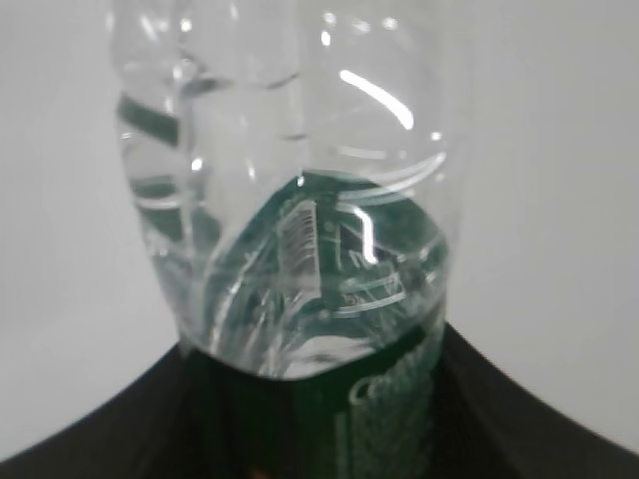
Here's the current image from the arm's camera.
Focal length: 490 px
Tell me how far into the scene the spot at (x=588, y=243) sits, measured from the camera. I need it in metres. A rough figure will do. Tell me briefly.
In this image, the depth of the spot at (x=588, y=243) is roughly 0.28 metres.

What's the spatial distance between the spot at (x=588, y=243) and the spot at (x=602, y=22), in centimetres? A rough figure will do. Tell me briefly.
The spot at (x=602, y=22) lies at a distance from the spot at (x=588, y=243) of about 12 centimetres.

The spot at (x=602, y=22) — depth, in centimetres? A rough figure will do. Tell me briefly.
Measured from the camera, the spot at (x=602, y=22) is 27 centimetres away.

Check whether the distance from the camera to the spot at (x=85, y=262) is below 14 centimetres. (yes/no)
no

